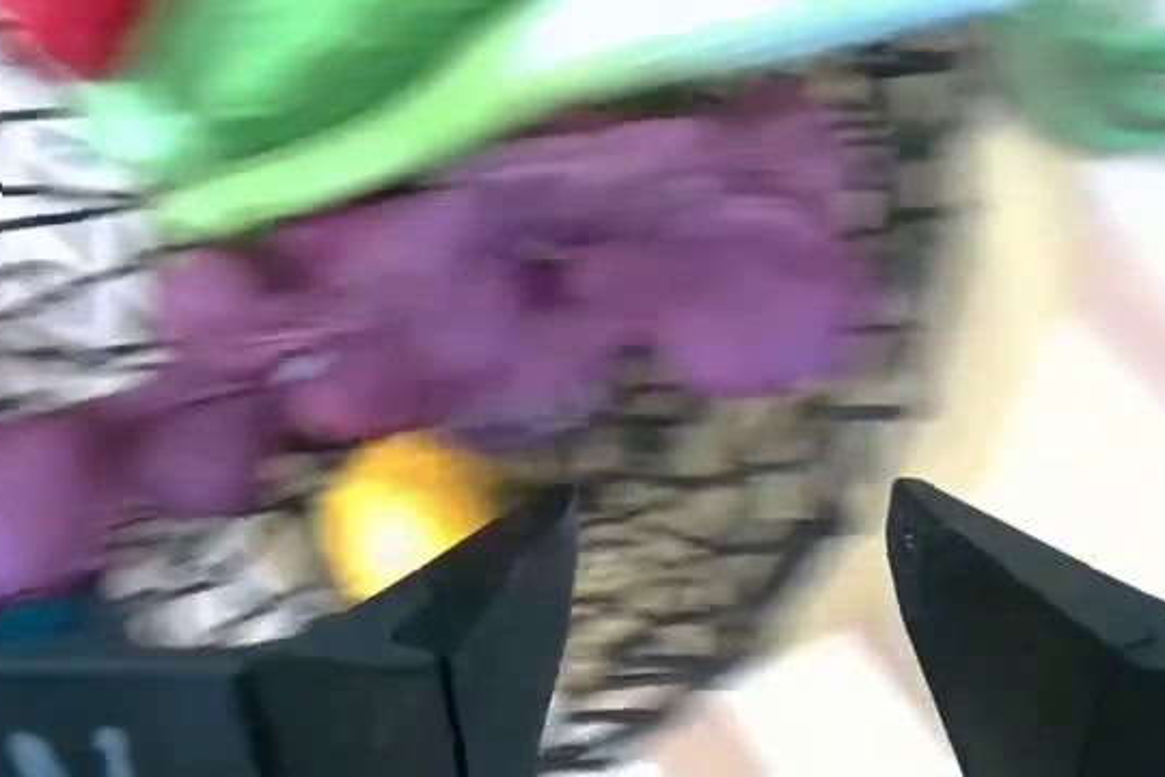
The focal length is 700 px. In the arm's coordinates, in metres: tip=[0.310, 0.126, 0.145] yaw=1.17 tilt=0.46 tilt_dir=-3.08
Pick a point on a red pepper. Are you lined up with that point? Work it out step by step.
Red pepper: pixel (70, 33)
Where the gripper would land: (781, 460)
Error right in the image: about -0.167 m
Error up in the image: about 0.110 m
Image right, in the arm's axes = (cos(yaw), sin(yaw)) = (cos(1.17), sin(1.17)) = (0.390, 0.921)
Image up, in the arm's axes = (-sin(yaw), cos(yaw)) = (-0.921, 0.390)
Move = error right * image right + error up * image up = -0.167 * (0.390, 0.921) + 0.110 * (-0.921, 0.390) = (-0.166, -0.111) m
Target = tip + move = (0.310, 0.126) + (-0.166, -0.111) = (0.144, 0.015) m
Length of the move = sqrt((-0.166)^2 + (-0.111)^2) = 0.200 m
Lined up (within 0.02 m)? 0.200 >= 0.02, so no
